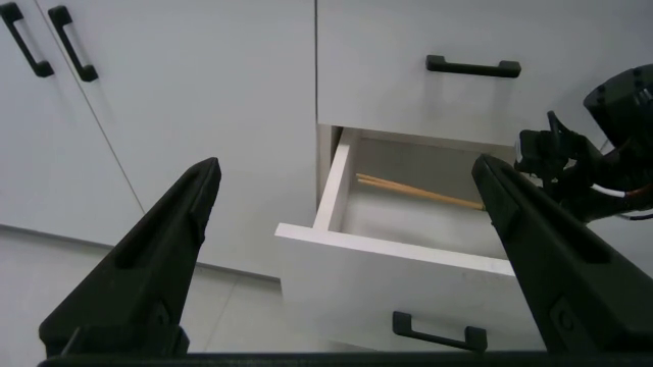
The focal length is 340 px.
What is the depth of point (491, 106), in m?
0.418
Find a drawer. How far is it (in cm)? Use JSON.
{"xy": [400, 253], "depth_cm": 32.3}
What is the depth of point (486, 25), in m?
0.362
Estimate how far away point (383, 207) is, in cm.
59.8
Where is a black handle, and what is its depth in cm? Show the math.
Position in the image: (508, 69)
Endpoints: (425, 62), (520, 70)
Span in the image = √((520 − 425)² + (70 − 62)²) = 95 px
Real span ≈ 10.3 cm
Distance = focal length × real span / span in the image = 340 × 10.3 / 95 = 36.9 cm
